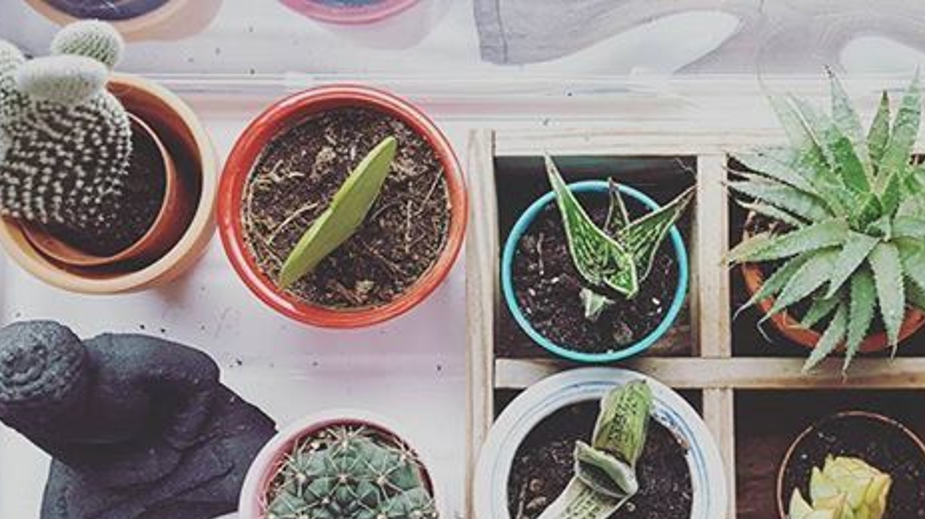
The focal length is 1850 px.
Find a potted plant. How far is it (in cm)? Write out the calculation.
Location: (856, 226)
Opposite edges: (844, 368), (884, 94)
Size in the image = √((884 - 844)² + (368 - 94)²) = 277 px
True size ≈ 10.1 cm
Depth = focal length × true size / size in the image = 1850 × 10.1 / 277 = 67.5 cm
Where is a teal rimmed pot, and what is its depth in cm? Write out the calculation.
Location: (556, 346)
Opposite edges: (506, 244), (680, 312)
Size in the image = √((680 - 506)² + (312 - 244)²) = 187 px
True size ≈ 7.4 cm
Depth = focal length × true size / size in the image = 1850 × 7.4 / 187 = 73.2 cm
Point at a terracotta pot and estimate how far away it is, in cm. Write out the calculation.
Location: (292, 118)
Opposite edges: (224, 166), (462, 244)
Size in the image = √((462 - 224)² + (244 - 166)²) = 250 px
True size ≈ 9.9 cm
Depth = focal length × true size / size in the image = 1850 × 9.9 / 250 = 73.3 cm
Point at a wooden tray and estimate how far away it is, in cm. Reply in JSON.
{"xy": [790, 398], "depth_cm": 76.6}
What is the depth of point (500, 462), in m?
0.716
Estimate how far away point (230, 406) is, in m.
0.768
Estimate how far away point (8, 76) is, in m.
0.656
